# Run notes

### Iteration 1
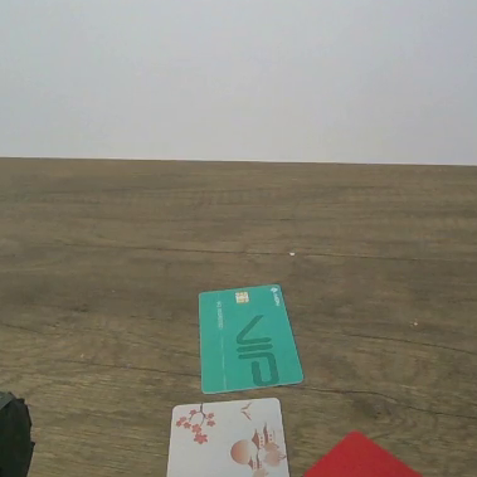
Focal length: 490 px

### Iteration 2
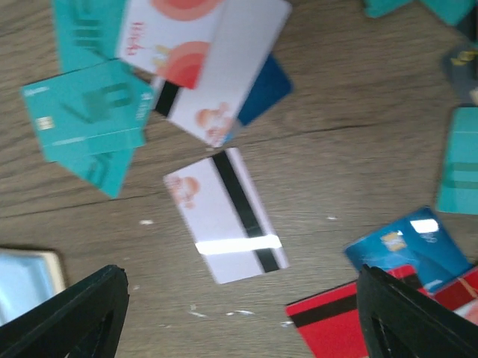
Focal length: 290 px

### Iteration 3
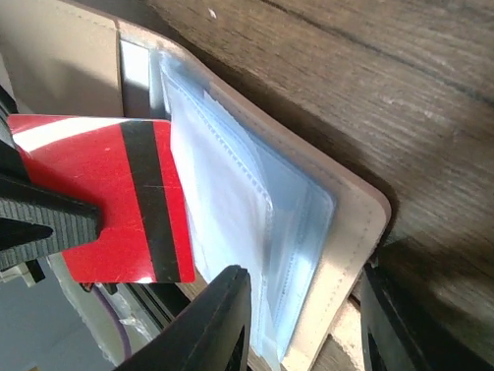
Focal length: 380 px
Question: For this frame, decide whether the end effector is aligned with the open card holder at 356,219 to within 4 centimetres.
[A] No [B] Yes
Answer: B

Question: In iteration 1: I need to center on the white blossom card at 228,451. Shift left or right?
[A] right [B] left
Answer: B

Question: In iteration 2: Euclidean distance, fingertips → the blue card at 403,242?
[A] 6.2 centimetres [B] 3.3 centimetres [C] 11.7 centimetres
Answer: C

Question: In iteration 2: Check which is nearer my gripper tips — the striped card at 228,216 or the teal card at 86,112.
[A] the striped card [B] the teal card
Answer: A

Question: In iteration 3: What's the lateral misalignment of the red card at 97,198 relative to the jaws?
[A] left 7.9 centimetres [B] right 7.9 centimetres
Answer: A

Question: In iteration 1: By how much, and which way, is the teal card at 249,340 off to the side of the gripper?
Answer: Left 0.4 centimetres.

